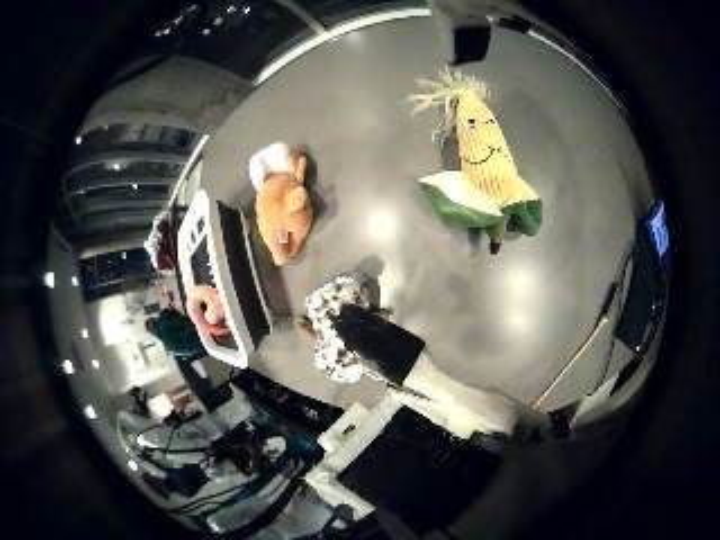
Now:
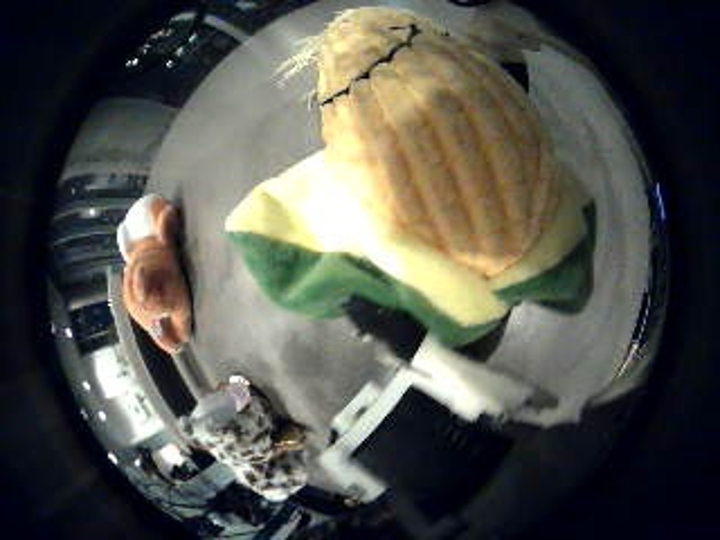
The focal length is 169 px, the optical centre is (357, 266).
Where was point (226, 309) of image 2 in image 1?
[356, 228]
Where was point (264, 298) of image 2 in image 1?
[395, 221]
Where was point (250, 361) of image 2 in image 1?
[366, 261]
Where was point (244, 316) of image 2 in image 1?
[374, 231]
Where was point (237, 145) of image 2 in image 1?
[381, 138]
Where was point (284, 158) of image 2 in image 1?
[418, 159]
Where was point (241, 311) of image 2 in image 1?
[373, 229]
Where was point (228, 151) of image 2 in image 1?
[372, 139]
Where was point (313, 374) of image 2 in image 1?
[414, 262]
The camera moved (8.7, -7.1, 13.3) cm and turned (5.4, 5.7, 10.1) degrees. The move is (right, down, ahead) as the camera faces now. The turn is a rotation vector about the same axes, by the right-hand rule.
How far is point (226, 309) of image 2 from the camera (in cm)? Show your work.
In image 1: (356, 228)
Lens distortion: too large to triangulate
Estimated depth ~ 12.9 cm
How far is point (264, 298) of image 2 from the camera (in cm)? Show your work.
In image 1: (395, 221)
Lens distortion: too large to triangulate
Estimated depth ~ 11.0 cm
